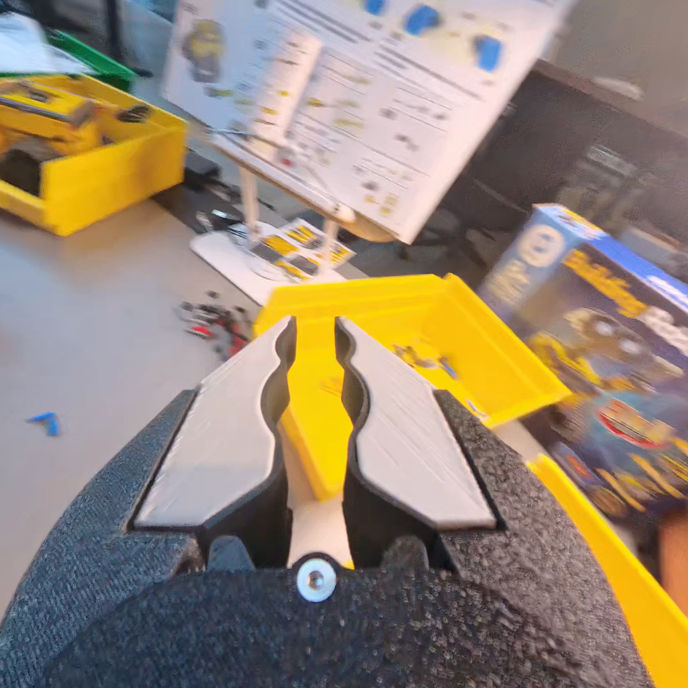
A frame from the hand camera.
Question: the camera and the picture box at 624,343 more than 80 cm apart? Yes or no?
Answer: No.

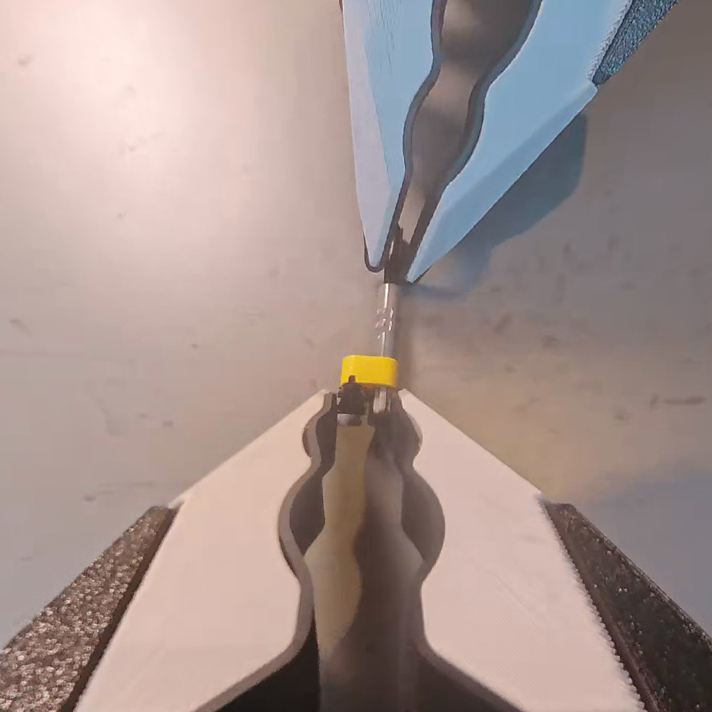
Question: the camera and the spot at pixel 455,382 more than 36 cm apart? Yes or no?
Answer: No.

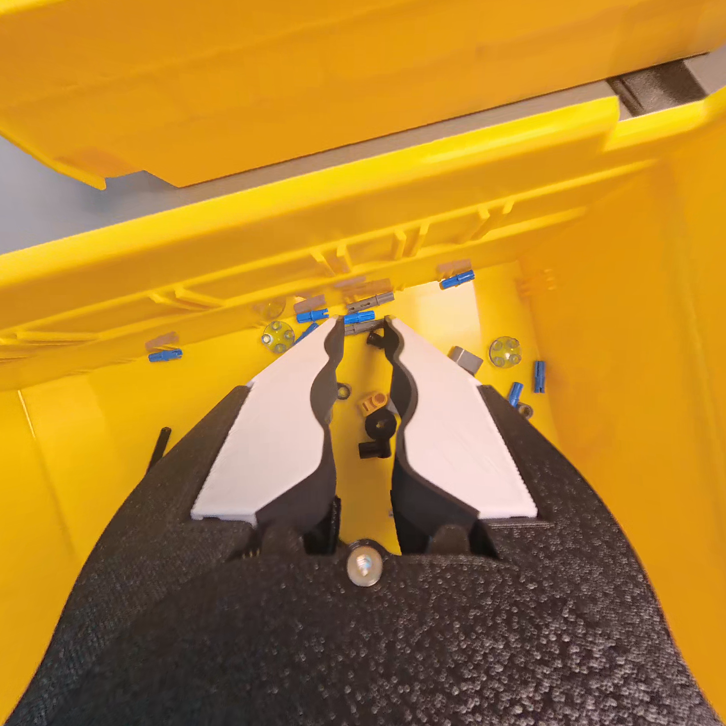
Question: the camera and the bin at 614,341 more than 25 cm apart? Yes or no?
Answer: No.

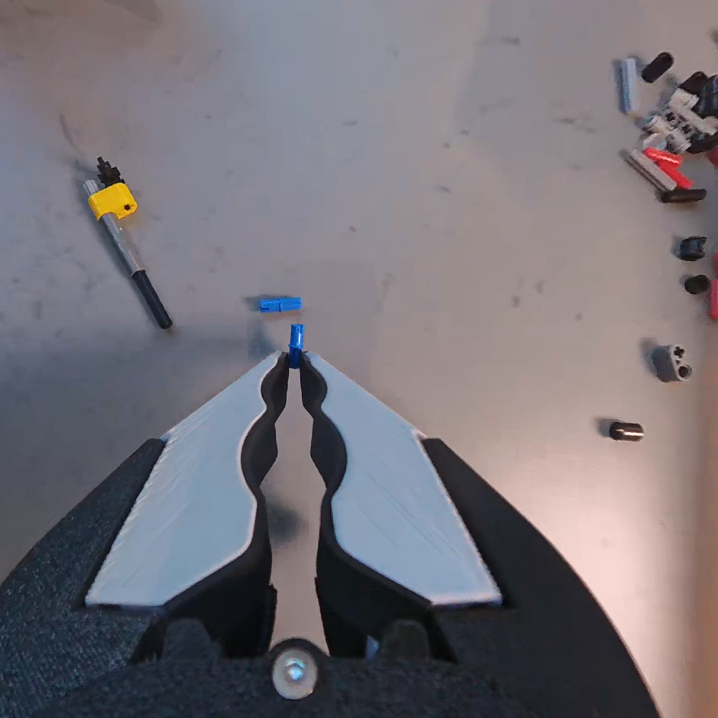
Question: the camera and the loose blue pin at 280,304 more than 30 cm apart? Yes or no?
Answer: No.

